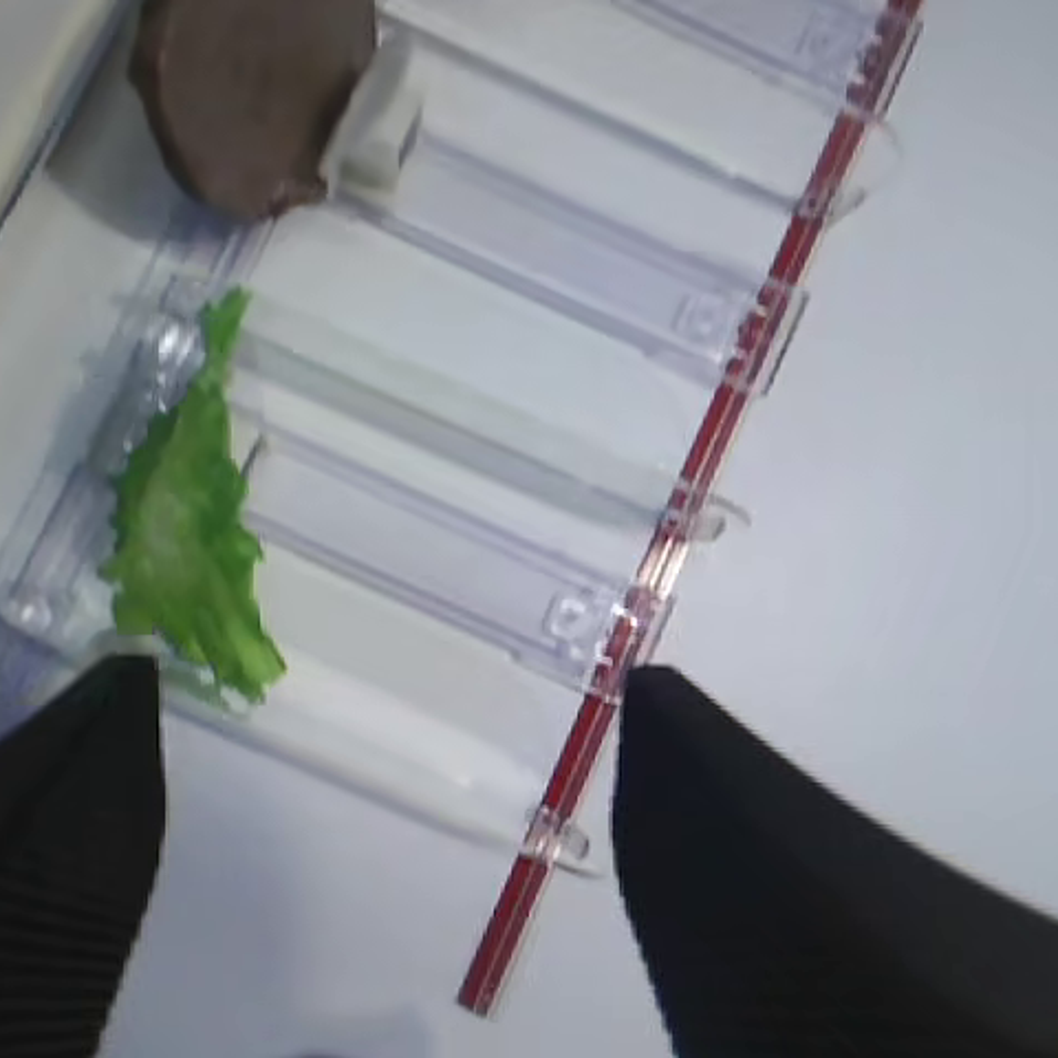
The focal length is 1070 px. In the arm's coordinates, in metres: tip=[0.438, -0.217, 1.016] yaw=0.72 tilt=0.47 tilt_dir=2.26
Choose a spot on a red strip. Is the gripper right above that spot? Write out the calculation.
Red strip: at (880, 67)
Going straight down, the gripper lands at: (385, 636)
Offset right in the image ≈ 0.166 m
Offset up in the image ≈ 0.189 m
Image right, in the arm's axes = (cos(yaw), sin(yaw)) = (cos(0.72), sin(0.72)) = (0.752, 0.659)
Image up, in the arm's axes = (-sin(yaw), cos(yaw)) = (-0.659, 0.752)
Move = offset right × image right + offset up × image up = 0.166 × (0.752, 0.659) + 0.189 × (-0.659, 0.752) = (0.000, 0.252) m
New position = tip + move = (0.438, -0.217) + (0.000, 0.252) = (0.438, 0.035) m
Distance to move = √(0.000² + 0.252²) = 0.252 m
Lined up (within 0.02 m)? 0.252 ≥ 0.02, so no
